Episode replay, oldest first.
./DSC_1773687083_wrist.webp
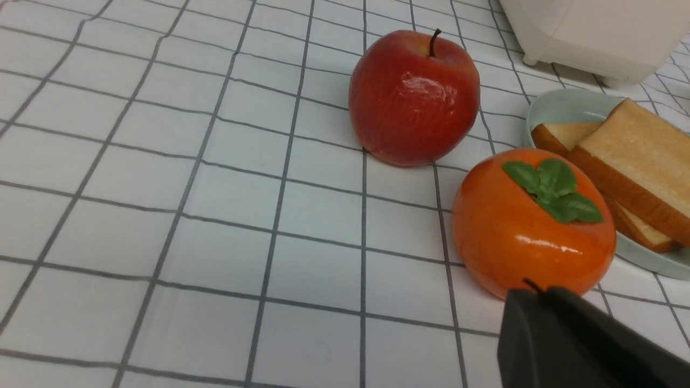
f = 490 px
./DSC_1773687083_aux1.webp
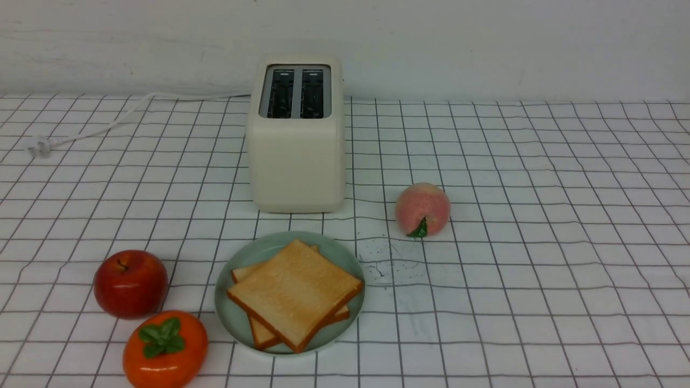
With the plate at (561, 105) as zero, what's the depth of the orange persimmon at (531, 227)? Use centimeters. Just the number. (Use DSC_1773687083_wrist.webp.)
-18.3
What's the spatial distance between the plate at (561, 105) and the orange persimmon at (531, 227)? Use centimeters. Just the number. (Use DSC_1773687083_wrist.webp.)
22.4
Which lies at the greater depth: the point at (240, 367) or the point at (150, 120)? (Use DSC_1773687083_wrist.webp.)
point at (150, 120)
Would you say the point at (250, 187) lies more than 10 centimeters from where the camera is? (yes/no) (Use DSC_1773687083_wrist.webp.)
yes
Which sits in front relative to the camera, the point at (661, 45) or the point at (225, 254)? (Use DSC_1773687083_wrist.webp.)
point at (225, 254)
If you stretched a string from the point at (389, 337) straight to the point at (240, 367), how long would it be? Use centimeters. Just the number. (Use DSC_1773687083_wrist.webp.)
6.8
